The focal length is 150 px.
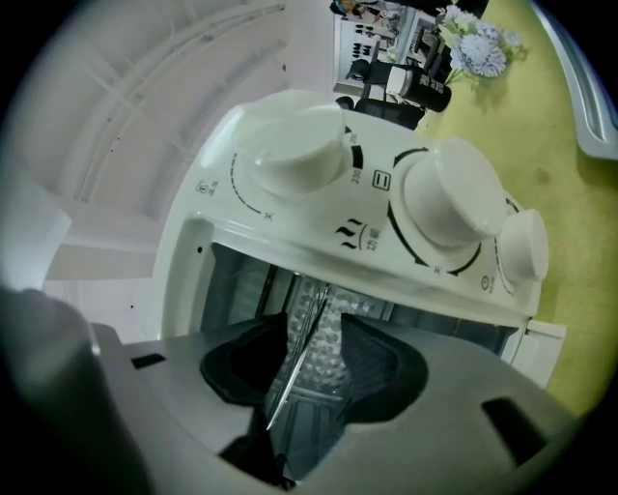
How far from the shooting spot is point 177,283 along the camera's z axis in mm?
53

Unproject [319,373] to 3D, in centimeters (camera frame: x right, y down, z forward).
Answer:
(1.9, 29.4, 26.8)

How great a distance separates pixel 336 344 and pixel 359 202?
1.074 feet

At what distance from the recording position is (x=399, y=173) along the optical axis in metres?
0.048

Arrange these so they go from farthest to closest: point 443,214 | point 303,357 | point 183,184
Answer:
1. point 303,357
2. point 183,184
3. point 443,214

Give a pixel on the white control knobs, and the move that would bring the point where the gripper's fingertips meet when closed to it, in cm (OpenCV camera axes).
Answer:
(435,208), offset (4.6, -6.4, -6.9)

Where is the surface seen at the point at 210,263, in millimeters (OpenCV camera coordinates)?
(-49, 9, 63)

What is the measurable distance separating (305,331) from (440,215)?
1.050 ft

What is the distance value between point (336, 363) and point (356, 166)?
0.370 m

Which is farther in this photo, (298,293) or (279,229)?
(298,293)

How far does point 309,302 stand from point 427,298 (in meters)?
0.270

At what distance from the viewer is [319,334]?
283 mm

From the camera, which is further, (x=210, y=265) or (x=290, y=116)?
(x=210, y=265)

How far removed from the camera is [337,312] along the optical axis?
0.285 metres

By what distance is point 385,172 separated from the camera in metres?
0.048

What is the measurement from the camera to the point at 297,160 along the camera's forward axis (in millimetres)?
38

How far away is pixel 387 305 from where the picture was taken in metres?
0.269

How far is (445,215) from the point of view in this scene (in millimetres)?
35
